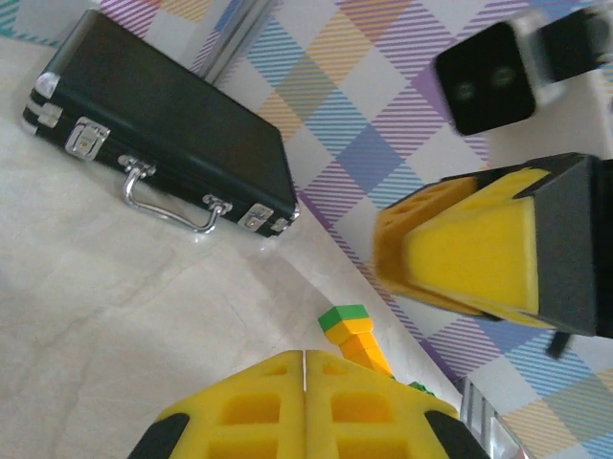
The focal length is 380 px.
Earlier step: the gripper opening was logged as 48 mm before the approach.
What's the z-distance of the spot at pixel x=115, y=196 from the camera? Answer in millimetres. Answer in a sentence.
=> From where the picture was taken, the spot at pixel x=115, y=196 is about 374 millimeters away.
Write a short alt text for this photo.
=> Yellow gripper fingers near a closed mini briefcase
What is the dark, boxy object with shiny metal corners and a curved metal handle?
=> It is a small black briefcase.
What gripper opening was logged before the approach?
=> 48 mm
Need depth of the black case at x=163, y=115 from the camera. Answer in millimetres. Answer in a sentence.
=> The distance from the camera to the black case at x=163, y=115 is 399 millimeters.
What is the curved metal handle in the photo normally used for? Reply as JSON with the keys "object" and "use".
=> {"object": "curved metal handle", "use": "carrying the case by hand"}
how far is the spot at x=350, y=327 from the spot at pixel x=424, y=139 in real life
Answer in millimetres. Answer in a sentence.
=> The direct distance between the spot at pixel x=424, y=139 and the spot at x=350, y=327 works out to 341 millimeters.
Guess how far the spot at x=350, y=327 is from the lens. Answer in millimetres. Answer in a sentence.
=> The depth of the spot at x=350, y=327 is 449 millimeters.
